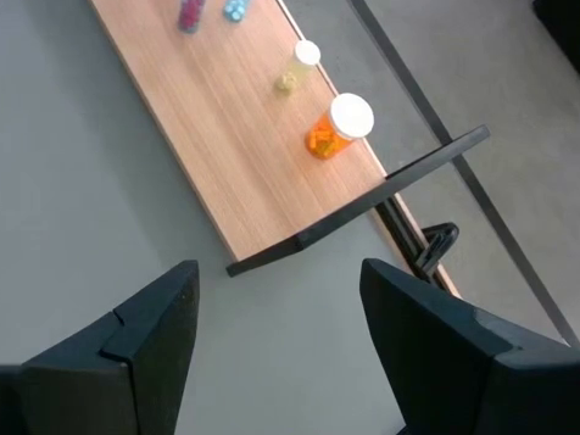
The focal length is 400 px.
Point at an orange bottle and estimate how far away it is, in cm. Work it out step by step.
Position in the image: (345, 123)
Edges: (319, 157), (363, 100)
Size in the image = √((363 - 319)² + (157 - 100)²) = 72 px
True size ≈ 7.1 cm
Depth = focal length × true size / size in the image = 400 × 7.1 / 72 = 39.4 cm
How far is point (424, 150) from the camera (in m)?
1.563
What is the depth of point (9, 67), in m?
0.393
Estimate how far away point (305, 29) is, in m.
1.525
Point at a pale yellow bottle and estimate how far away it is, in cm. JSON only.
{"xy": [305, 59], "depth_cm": 37.4}
